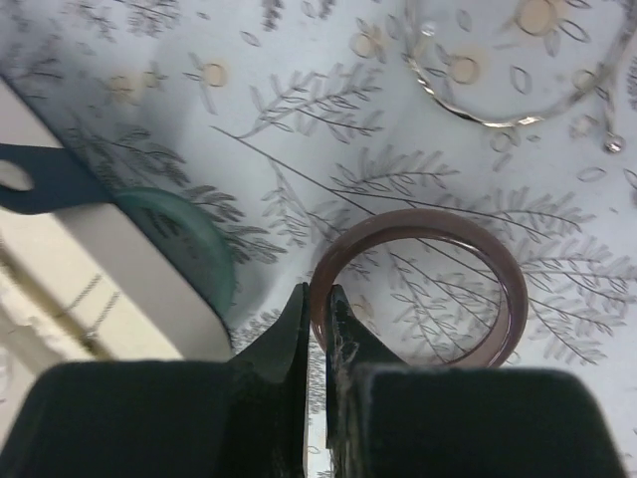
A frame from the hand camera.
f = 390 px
### Compared with the spot at x=225, y=313, is the spot at x=149, y=58 closer to the camera? Return a boolean.
true

### Please tell me the depth of the spot at x=131, y=120 as seen from the camera. Reply in plain English.
The camera is separated from the spot at x=131, y=120 by 15.7 centimeters.

### Could you estimate how far the spot at x=419, y=114 is from the camera? Reply in plain English.
Judging by eye, the spot at x=419, y=114 is 13.1 centimeters from the camera.

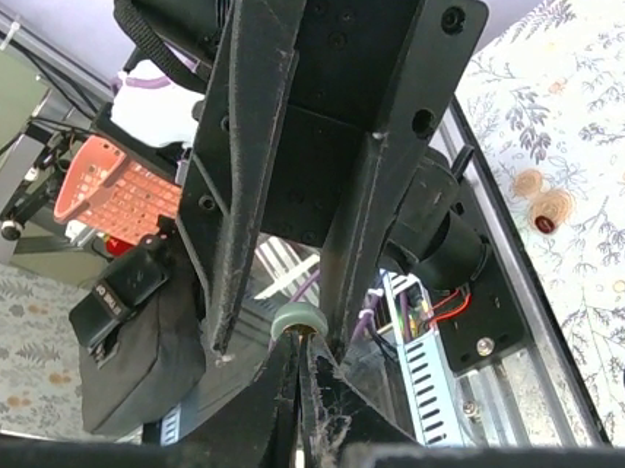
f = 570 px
### Compared with the spot at x=117, y=228, is the spot at x=292, y=346 closer to the camera? Return a boolean.
true

### Please tell me the depth of the spot at x=580, y=301 as seen from the camera. Reply in plain English.
The camera is separated from the spot at x=580, y=301 by 42.1 centimeters.

### Could you estimate how far the spot at x=265, y=63 is from the camera? Reply in plain English.
Judging by eye, the spot at x=265, y=63 is 15.4 centimeters from the camera.

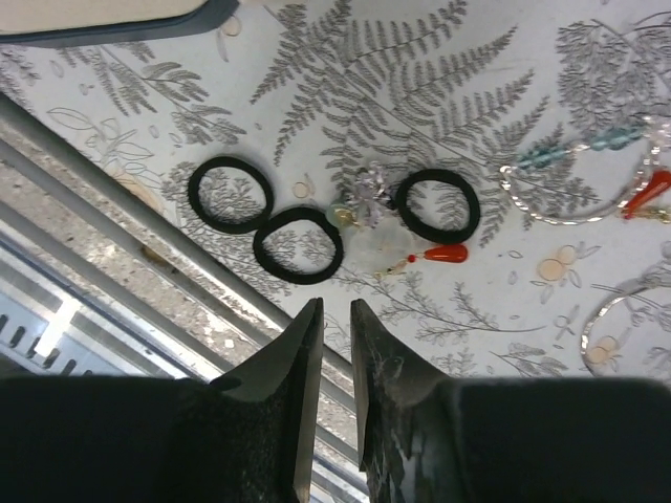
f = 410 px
### Please tell me the depth of the spot at x=580, y=488 as seen from the camera. Reply in plain English.
The camera is separated from the spot at x=580, y=488 by 2.9 centimeters.

### Could you estimate how far the spot at x=301, y=216 is from the camera? Reply in plain English.
Judging by eye, the spot at x=301, y=216 is 19.2 centimeters from the camera.

